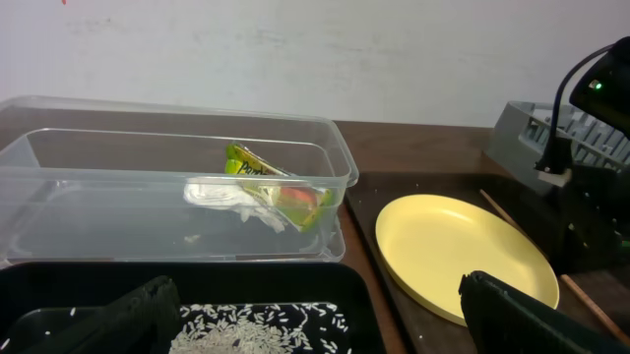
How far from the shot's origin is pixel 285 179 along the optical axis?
0.256 metres

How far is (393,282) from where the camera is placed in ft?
1.007

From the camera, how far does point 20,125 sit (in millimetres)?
302

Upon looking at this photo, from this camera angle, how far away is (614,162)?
398mm

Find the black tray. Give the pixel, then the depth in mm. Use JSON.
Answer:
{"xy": [40, 285], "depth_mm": 231}

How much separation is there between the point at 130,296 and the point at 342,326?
215 mm

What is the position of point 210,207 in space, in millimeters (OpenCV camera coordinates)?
(-89, 25, 266)

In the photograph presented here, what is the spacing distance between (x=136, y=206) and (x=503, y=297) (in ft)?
0.847

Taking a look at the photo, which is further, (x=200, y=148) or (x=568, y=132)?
(x=568, y=132)

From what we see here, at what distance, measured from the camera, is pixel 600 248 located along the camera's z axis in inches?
11.77

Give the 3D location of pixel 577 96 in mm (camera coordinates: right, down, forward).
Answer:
(235, -73, 285)

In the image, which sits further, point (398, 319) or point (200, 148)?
point (200, 148)

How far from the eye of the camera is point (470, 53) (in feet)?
2.052

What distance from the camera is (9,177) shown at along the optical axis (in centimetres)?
21.5

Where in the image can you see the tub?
[339,168]

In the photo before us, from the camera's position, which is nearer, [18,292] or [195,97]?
[18,292]

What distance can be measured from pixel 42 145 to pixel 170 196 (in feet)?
0.607

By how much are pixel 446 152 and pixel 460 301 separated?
13.64 inches

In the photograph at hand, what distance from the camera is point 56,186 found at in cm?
22.7
